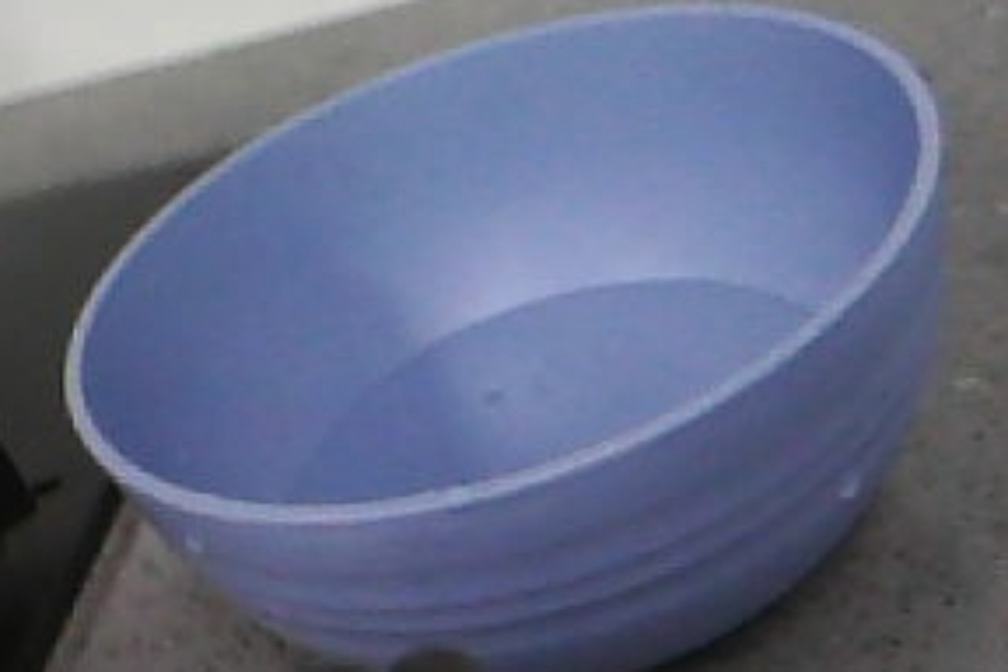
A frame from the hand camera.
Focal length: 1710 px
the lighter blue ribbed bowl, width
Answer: Edge to edge, the lighter blue ribbed bowl spans 4.8 in.
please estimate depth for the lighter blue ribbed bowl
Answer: The depth at the lighter blue ribbed bowl is 13.7 in.
